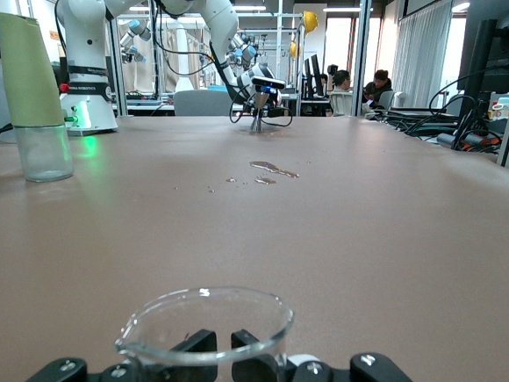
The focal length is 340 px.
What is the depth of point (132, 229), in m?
0.358
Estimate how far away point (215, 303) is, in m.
0.166
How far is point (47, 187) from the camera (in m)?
0.506
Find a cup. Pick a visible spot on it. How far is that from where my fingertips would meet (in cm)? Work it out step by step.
Where the fingertips would meet: pixel (226, 335), depth ≈ 16.4 cm
Cup: pixel (185, 378), depth ≈ 10.8 cm
Forward = object depth - fingertip depth = 10.8 - 16.4 = -5.6 cm
Right of the fingertips ≈ -0.9 cm
Down from the fingertips ≈ -0.7 cm
Distance = √(forward² + right² + down²) = √((-5.6)² + (-0.9)² + (-0.7)²) = 5.7 cm
